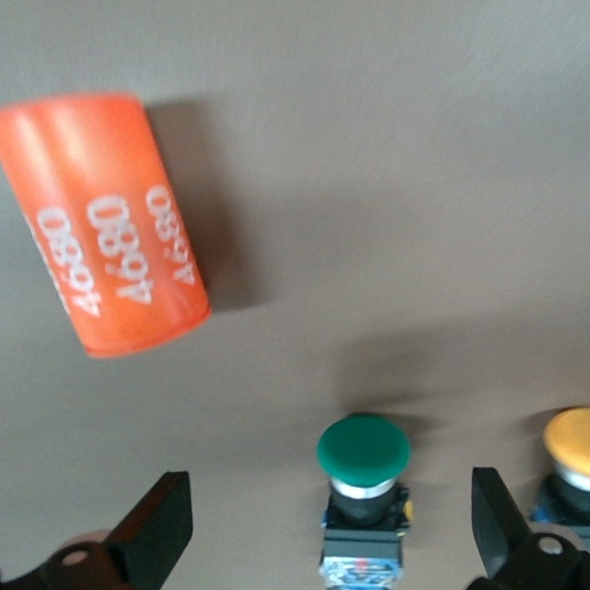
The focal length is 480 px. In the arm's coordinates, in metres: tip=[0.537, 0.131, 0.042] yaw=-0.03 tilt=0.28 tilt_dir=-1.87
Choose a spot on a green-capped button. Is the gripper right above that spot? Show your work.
Green-capped button: pixel (364, 449)
Going straight down, the gripper lands at: (348, 400)
Error right in the picture: about 0.007 m
Error up in the picture: about -0.010 m
Picture right, in the arm's axes = (cos(yaw), sin(yaw)) = (cos(-0.03), sin(-0.03)) = (1.000, -0.030)
Picture up, in the arm's axes = (-sin(yaw), cos(yaw)) = (0.030, 1.000)
Move = error right * picture right + error up * picture up = 0.007 * (1.000, -0.030) + (-0.010) * (0.030, 1.000) = (0.007, -0.010) m
New position = tip + move = (0.537, 0.131) + (0.007, -0.010) = (0.544, 0.121) m
Length of the move = sqrt(0.007^2 + (-0.010)^2) = 0.012 m
Lined up (within 0.02 m)? 0.012 < 0.02, so yes
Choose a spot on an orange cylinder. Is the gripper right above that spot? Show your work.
Orange cylinder: pixel (80, 160)
Going straight down, the gripper lands at: (348, 400)
Error right in the picture: about -0.077 m
Error up in the picture: about 0.107 m
Picture right, in the arm's axes = (cos(yaw), sin(yaw)) = (cos(-0.03), sin(-0.03)) = (1.000, -0.030)
Picture up, in the arm's axes = (-sin(yaw), cos(yaw)) = (0.030, 1.000)
Move = error right * picture right + error up * picture up = -0.077 * (1.000, -0.030) + 0.107 * (0.030, 1.000) = (-0.074, 0.109) m
New position = tip + move = (0.537, 0.131) + (-0.074, 0.109) = (0.463, 0.240) m
Length of the move = sqrt((-0.074)^2 + 0.109^2) = 0.132 m
Lined up (within 0.02 m)? 0.132 >= 0.02, so no
